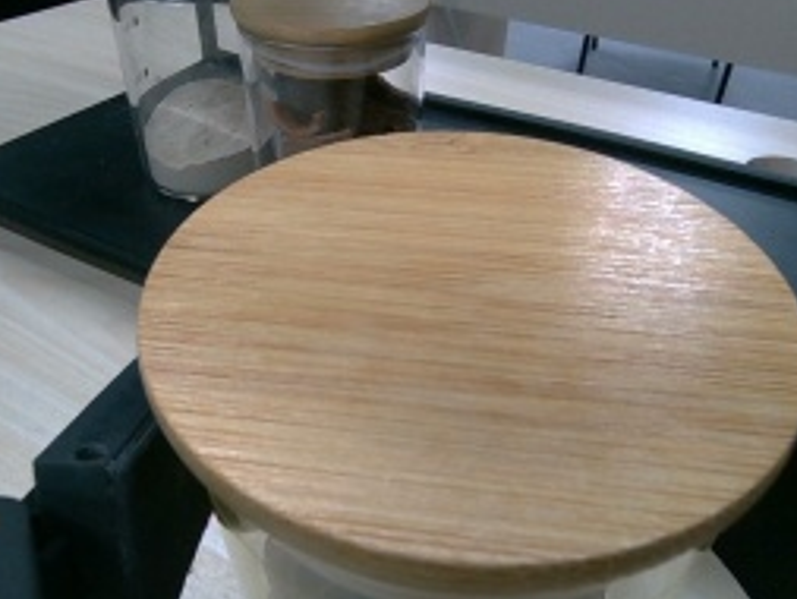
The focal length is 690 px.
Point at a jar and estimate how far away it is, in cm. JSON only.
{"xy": [329, 23], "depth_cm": 20.8}
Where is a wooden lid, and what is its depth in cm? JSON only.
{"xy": [474, 338], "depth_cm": 6.0}
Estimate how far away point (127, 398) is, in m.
0.07
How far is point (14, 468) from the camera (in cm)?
19.7
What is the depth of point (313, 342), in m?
0.06
